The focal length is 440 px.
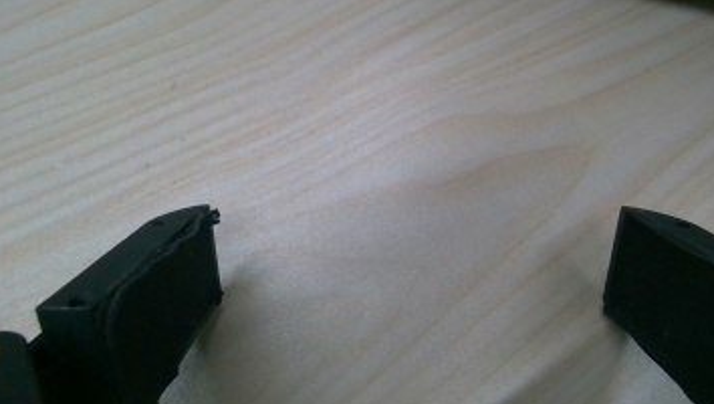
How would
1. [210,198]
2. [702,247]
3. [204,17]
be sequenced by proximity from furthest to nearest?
[204,17]
[210,198]
[702,247]

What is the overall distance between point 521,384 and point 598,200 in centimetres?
5.1

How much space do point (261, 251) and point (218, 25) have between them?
8.0 centimetres

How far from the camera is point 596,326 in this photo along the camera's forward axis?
3.73 inches

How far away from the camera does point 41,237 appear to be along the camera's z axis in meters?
0.111

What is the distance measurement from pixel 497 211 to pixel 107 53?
0.126 m

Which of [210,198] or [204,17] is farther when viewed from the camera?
[204,17]

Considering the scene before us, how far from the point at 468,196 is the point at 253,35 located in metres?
0.085

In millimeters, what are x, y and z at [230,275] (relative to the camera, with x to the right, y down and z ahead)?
(-30, 17, 104)

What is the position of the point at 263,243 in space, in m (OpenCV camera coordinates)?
(-0.023, 0.010, 0.107)

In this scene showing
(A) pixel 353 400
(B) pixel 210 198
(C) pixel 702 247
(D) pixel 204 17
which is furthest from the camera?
(D) pixel 204 17

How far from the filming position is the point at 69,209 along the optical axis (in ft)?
0.374

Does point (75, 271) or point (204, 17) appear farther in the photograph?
point (204, 17)

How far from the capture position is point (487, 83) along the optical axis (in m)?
0.127

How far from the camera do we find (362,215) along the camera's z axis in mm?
110

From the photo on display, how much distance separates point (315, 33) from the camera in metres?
0.139

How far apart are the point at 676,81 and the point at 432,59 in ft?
0.237

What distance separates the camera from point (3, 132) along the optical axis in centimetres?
12.6

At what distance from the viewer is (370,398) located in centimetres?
9.0

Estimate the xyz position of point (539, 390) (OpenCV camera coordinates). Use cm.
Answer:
(3.8, 4.0, 9.0)

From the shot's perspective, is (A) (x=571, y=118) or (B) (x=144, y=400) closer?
(B) (x=144, y=400)

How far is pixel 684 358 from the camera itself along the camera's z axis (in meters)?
0.064
